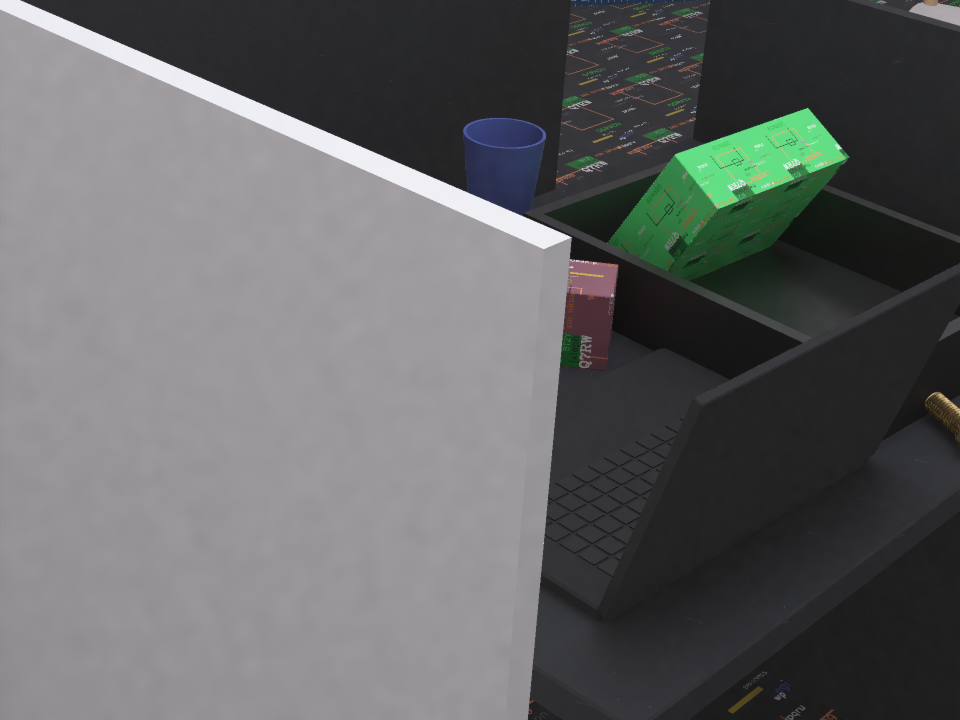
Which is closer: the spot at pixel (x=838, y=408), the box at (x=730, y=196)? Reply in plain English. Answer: Closer: the spot at pixel (x=838, y=408)
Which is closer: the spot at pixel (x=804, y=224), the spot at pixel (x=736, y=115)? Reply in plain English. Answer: Closer: the spot at pixel (x=804, y=224)
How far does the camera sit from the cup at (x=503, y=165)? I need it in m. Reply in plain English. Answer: Looks like 1.63 m.
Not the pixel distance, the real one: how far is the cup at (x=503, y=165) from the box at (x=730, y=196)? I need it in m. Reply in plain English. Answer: Roughly 0.25 m.
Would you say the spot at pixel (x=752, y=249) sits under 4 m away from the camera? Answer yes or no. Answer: Yes
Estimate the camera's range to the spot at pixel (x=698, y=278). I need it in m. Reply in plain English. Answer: It's about 1.63 m away.
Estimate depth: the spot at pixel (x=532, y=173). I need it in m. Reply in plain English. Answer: The camera is 1.65 m from the spot at pixel (x=532, y=173).
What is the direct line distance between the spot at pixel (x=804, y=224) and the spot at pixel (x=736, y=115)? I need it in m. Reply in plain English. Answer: 0.30 m or so.
